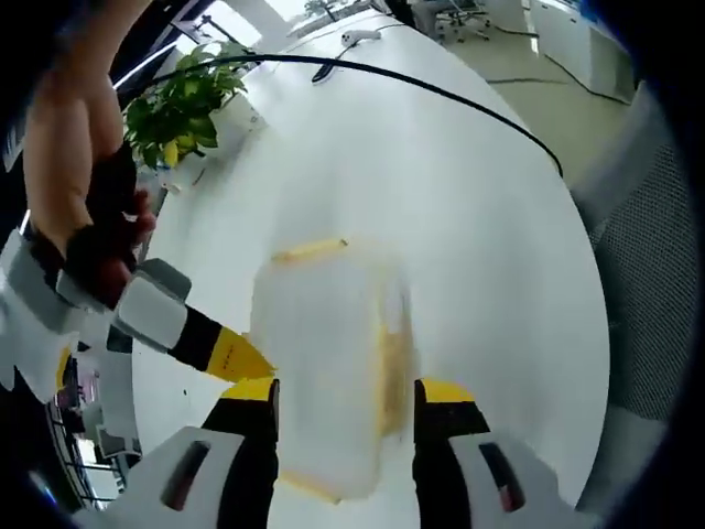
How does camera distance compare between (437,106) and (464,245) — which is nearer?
(464,245)

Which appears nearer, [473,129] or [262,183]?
[473,129]

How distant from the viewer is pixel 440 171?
0.211 meters

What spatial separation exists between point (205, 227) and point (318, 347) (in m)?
0.383

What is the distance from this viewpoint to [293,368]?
222 mm

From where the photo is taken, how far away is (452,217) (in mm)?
193

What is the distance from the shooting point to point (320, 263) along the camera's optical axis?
245 mm

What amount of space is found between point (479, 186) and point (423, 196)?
58 millimetres

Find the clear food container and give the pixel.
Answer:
[326, 363]

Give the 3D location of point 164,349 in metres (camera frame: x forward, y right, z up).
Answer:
(0.075, -0.082, -0.034)

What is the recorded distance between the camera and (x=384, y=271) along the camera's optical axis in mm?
209

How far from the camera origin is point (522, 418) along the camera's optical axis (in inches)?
4.57

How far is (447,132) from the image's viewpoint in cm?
22.0

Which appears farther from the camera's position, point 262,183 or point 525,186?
point 262,183

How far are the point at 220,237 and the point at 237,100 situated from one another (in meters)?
0.328

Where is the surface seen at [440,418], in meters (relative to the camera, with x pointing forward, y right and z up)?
(0.067, 0.033, -0.052)

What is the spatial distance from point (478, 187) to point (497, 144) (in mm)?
69

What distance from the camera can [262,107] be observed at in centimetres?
52.6
